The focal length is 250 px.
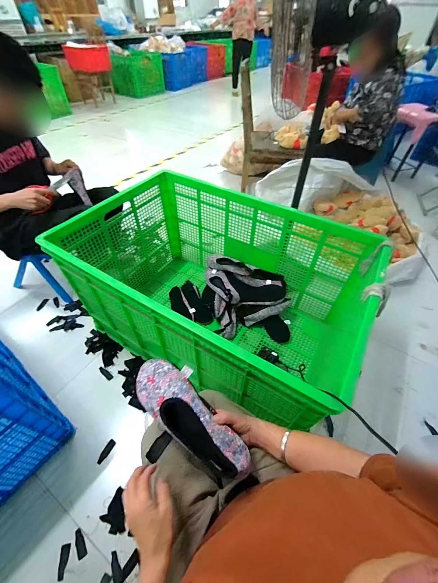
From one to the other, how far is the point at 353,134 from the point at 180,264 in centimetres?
161.5

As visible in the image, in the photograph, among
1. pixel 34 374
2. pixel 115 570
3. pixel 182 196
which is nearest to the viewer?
pixel 115 570

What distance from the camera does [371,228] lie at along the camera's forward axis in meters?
1.548

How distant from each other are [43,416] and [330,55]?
151.7 cm

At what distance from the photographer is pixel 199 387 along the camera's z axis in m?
0.894

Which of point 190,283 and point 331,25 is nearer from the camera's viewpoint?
point 331,25

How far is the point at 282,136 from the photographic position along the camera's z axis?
178.4 cm

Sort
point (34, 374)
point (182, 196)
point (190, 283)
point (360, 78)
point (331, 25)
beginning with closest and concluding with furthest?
point (331, 25)
point (34, 374)
point (182, 196)
point (190, 283)
point (360, 78)

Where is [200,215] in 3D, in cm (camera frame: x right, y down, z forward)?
(-9.7, -38.8, 128.1)

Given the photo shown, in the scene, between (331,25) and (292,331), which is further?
(292,331)

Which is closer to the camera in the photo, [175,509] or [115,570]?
[175,509]

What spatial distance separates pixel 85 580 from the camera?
69.6 centimetres

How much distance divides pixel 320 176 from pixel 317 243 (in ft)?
3.510

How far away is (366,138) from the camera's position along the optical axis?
1836 mm

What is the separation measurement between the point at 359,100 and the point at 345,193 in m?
0.617

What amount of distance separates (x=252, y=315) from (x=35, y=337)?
1.048 meters

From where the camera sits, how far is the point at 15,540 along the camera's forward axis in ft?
2.418

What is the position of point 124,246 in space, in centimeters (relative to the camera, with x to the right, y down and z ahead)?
(-46.3, -22.0, 123.1)

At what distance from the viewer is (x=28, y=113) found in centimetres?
100.3

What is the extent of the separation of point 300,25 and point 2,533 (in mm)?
1839

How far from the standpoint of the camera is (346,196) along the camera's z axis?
207.4 cm

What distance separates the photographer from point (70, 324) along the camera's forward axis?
124.1 cm

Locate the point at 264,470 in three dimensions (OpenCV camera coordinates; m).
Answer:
(0.089, 0.347, 0.484)
